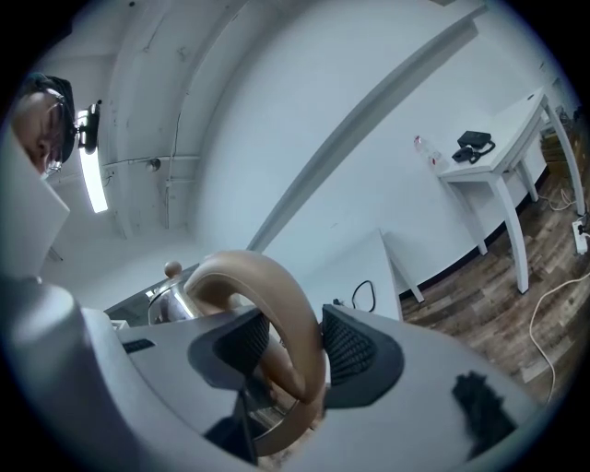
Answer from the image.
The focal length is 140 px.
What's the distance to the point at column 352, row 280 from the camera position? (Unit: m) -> 0.57 m
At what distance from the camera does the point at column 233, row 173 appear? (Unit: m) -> 1.39 m
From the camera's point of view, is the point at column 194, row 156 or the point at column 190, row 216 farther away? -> the point at column 190, row 216
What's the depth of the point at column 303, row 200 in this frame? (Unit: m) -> 1.23 m
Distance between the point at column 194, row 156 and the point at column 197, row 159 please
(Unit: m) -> 0.07 m
